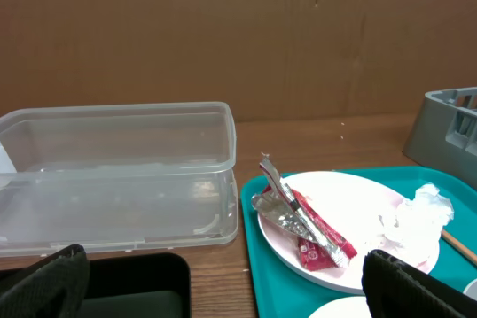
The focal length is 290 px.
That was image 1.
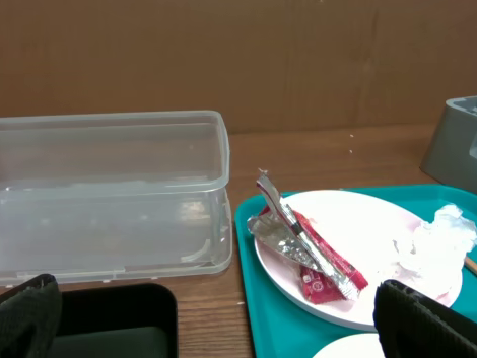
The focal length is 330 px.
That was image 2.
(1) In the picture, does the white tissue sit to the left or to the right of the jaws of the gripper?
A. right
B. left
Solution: A. right
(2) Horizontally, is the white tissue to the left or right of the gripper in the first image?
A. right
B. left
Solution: A. right
